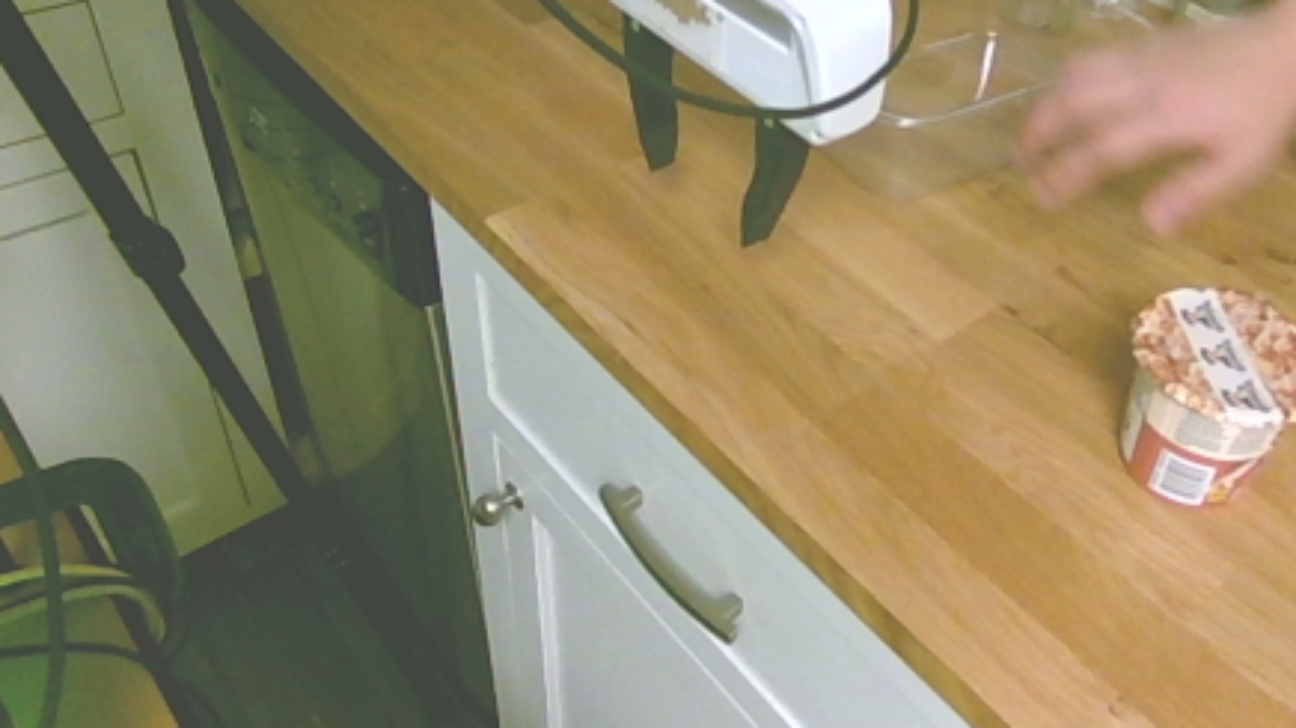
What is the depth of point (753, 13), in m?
0.536
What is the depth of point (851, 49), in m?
0.509
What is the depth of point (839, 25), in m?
0.500
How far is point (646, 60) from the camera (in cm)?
62.8
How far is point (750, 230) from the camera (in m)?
0.611
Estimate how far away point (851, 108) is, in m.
0.526
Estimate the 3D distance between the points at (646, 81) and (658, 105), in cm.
1.5
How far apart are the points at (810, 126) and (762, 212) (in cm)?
8.6
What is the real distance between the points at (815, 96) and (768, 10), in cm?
4.7
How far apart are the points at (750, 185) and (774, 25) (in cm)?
10.0
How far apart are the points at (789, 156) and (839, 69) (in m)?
0.084
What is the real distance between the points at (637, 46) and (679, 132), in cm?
6.0
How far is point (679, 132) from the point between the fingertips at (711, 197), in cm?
4.5
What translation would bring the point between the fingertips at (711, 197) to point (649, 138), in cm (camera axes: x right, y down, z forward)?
-3.5, -3.3, 0.4
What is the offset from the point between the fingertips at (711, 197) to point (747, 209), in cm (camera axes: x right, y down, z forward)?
2.3, 0.7, -4.4
